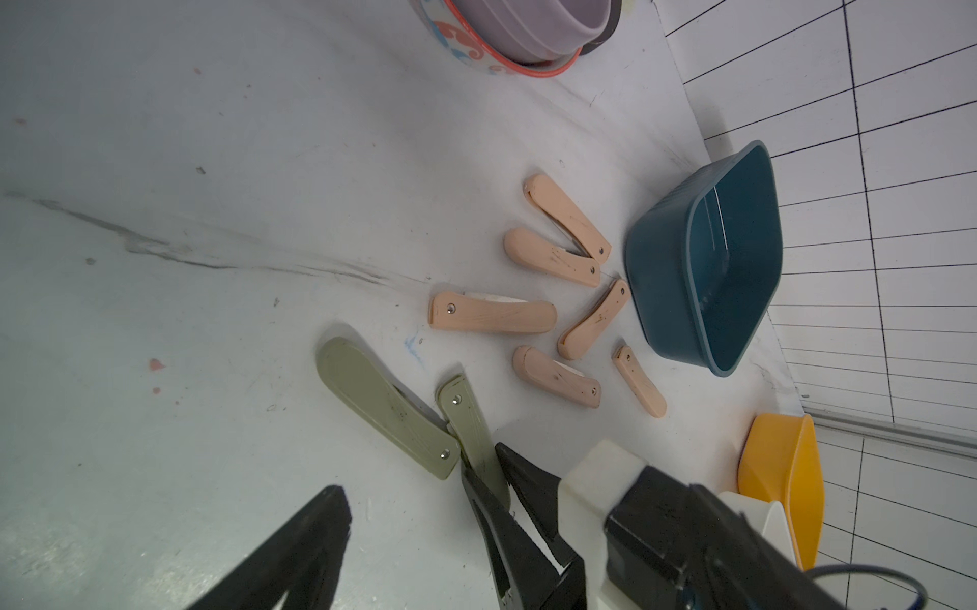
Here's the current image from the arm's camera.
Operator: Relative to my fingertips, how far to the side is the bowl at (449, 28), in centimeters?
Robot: left 2.7 centimeters
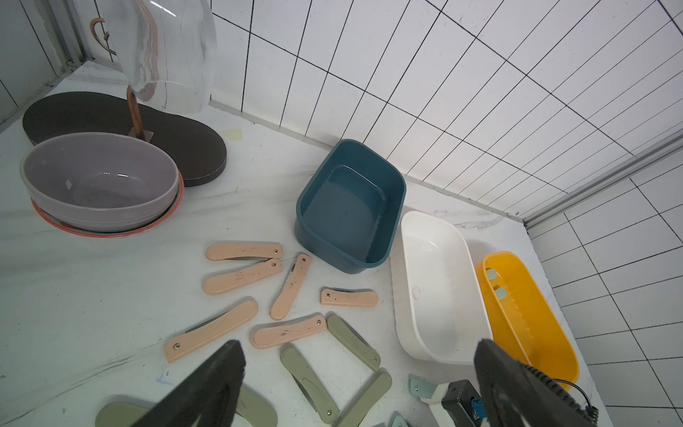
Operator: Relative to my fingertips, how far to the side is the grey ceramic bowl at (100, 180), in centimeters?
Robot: left 28.9 centimeters
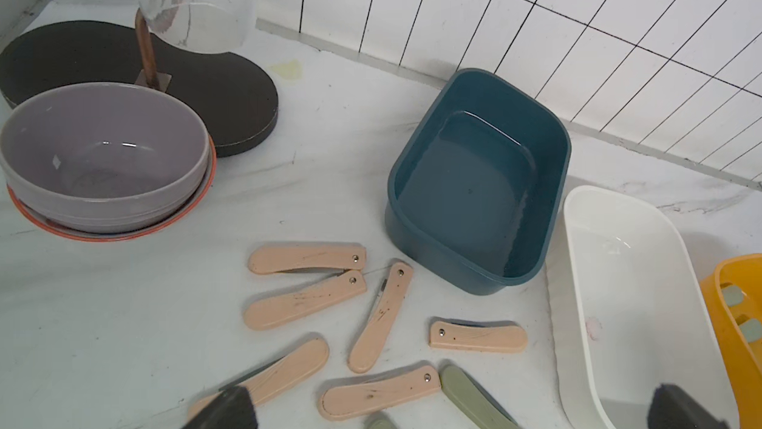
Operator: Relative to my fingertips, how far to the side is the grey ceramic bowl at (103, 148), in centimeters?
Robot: left 25.9 centimeters
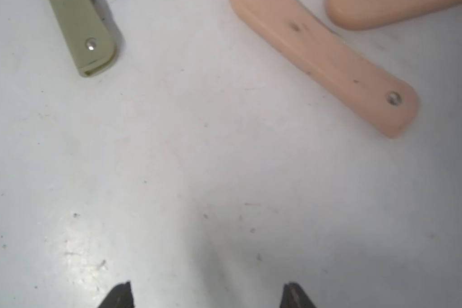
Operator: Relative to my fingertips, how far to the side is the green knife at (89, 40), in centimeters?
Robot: left 5.8 centimeters
